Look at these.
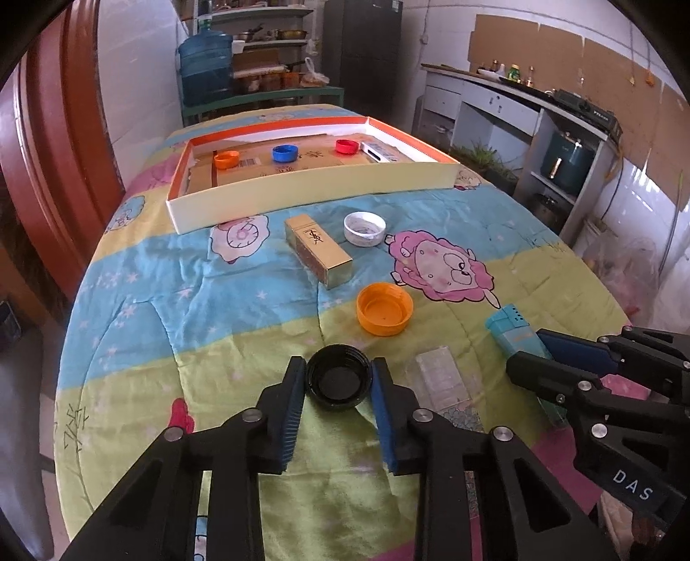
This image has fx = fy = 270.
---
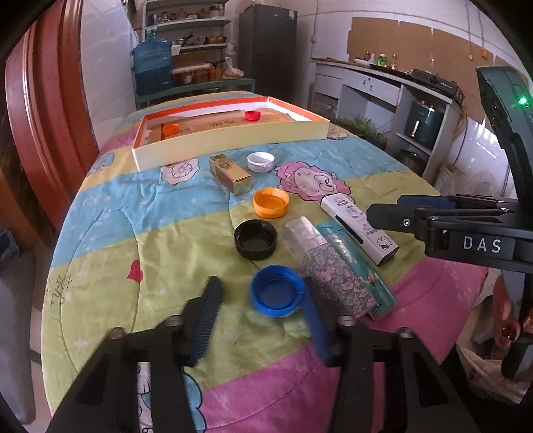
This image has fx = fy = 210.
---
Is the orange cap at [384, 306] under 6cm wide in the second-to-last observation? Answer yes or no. yes
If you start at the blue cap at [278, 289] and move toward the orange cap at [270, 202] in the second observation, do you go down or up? up
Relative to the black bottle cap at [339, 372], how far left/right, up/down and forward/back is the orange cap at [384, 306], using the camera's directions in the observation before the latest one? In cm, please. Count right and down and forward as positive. (+2.5, -3.1, +2.5)
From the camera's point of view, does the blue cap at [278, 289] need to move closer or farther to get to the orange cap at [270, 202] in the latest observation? farther
